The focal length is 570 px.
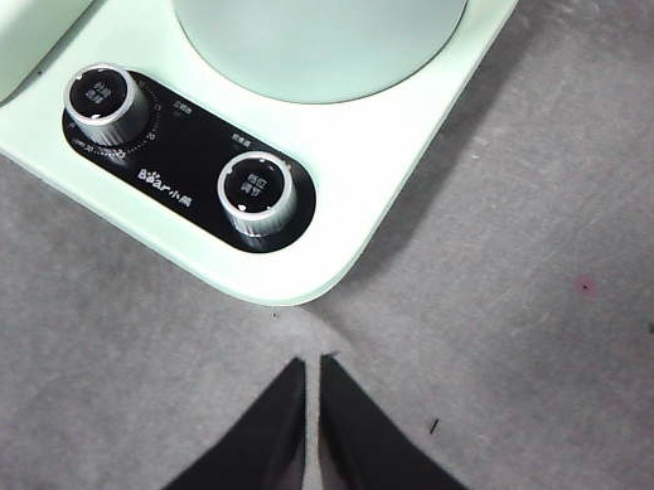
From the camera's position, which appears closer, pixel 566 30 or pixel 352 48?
pixel 352 48

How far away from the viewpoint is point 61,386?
0.962ft

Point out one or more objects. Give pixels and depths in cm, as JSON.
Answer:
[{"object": "grey bench", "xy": [552, 319], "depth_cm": 30.0}]

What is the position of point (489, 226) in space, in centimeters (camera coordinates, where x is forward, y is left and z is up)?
(31.6, -8.9, 1.0)

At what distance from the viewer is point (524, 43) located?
35.0 centimetres

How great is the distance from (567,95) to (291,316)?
8.15 inches

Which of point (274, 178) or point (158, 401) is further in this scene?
point (158, 401)

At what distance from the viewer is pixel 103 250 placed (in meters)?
0.315

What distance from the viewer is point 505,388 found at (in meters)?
0.290

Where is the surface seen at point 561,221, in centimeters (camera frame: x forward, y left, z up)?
(31.6, -12.8, 1.3)

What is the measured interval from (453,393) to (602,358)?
7.8 cm

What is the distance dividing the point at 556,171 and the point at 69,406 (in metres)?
0.291

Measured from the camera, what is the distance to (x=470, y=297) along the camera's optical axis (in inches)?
11.96

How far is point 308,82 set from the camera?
26.2 cm

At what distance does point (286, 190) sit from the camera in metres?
0.243

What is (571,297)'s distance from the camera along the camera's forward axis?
0.994ft

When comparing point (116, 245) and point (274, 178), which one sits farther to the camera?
point (116, 245)

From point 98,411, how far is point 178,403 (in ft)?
0.134
